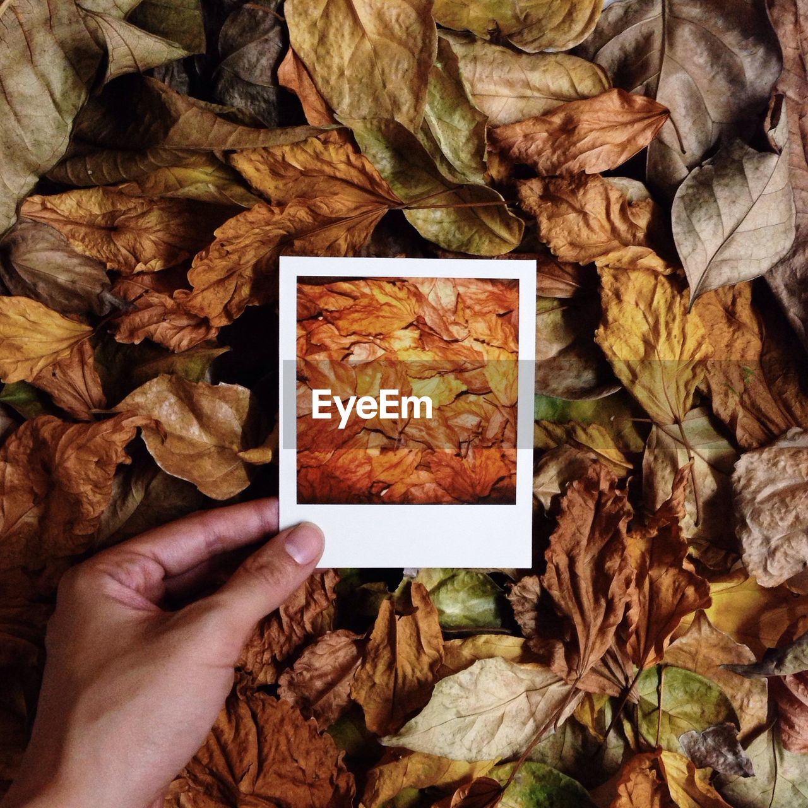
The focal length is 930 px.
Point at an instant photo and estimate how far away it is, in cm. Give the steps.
Location: (408, 407)
Edge pixels: (391, 259), (427, 565)
Apparent size = √((427 − 391)² + (565 − 259)²) = 308 px
Physical size ≈ 11.0 cm
Depth = focal length × physical size ÷ apparent size = 930 × 11.0 ÷ 308 = 33.2 cm
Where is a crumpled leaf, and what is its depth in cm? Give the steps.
Location: (153, 132)
Edge pixels: (71, 142), (315, 130)
Apparent size = √((315 − 71)² + (142 − 130)²) = 244 px
Physical size ≈ 8.5 cm
Depth = focal length × physical size ÷ apparent size = 930 × 8.5 ÷ 244 = 32.4 cm
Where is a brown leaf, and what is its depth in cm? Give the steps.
Location: (586, 576)
Edge pixels: (570, 680), (603, 465)
Apparent size = √((603 − 570)² + (680 − 465)²) = 218 px
Physical size ≈ 7.8 cm
Depth = focal length × physical size ÷ apparent size = 930 × 7.8 ÷ 218 = 33.3 cm
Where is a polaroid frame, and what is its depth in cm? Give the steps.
Location: (414, 520)
Edge pixels: (384, 259), (430, 566)
Apparent size = √((430 − 384)² + (566 − 259)²) = 310 px
Physical size ≈ 11.1 cm
Depth = focal length × physical size ÷ apparent size = 930 × 11.1 ÷ 310 = 33.3 cm
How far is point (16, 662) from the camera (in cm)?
32.8
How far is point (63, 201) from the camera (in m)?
0.33
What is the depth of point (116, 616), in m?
0.31
